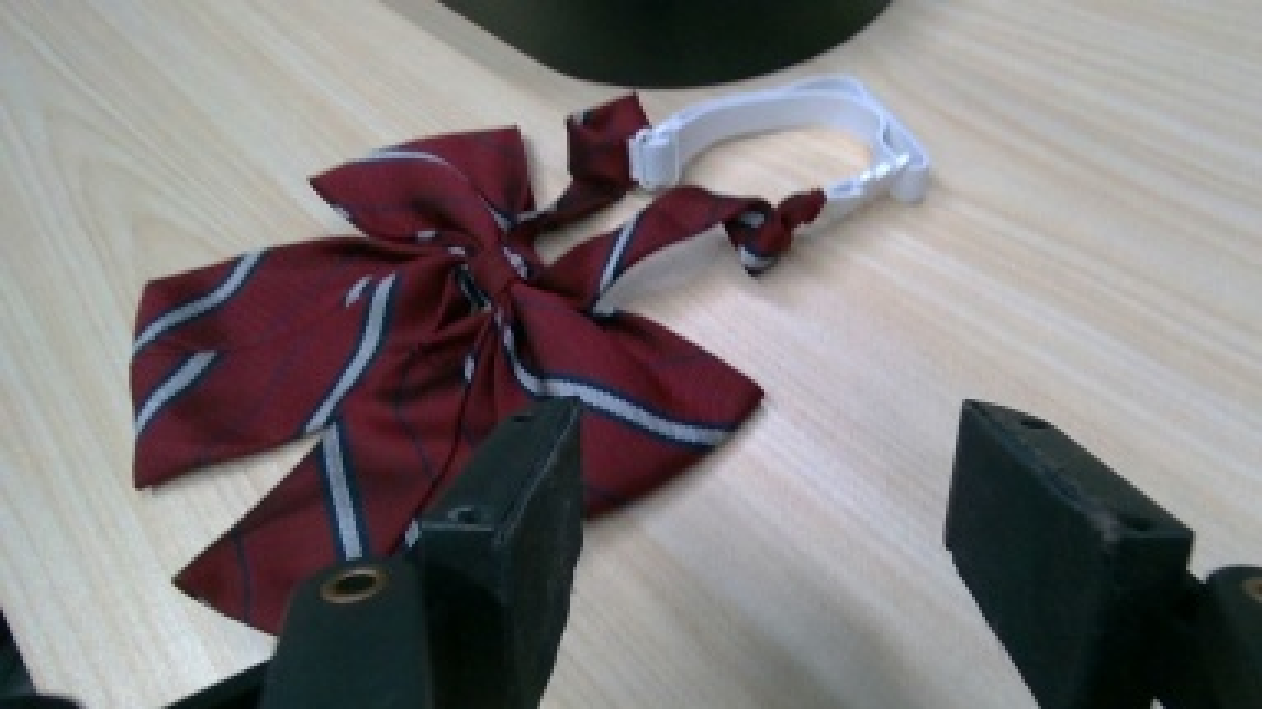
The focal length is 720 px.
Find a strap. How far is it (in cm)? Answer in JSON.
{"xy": [828, 100], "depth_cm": 19.7}
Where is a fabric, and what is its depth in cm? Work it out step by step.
Location: (377, 338)
Edges: (135, 460), (820, 212)
Size in pixels = sqrt((820 - 135)^2 + (460 - 212)^2) = 729 px
Actual size: about 17.1 cm
Distance = focal length * actual size / size in pixels = 720 * 17.1 / 729 = 16.9 cm
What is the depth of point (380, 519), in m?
0.152
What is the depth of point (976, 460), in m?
0.091
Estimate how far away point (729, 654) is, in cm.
13.2
